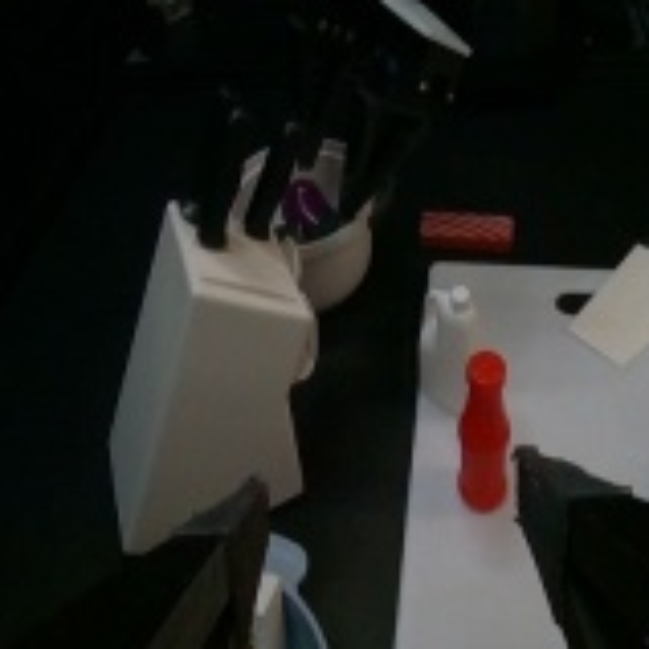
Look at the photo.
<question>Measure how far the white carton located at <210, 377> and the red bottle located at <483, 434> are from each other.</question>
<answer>154 mm</answer>
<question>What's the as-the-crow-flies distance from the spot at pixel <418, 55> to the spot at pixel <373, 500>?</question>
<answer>200 mm</answer>
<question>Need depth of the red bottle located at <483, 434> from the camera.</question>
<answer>358 mm</answer>
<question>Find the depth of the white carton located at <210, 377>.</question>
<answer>344 mm</answer>
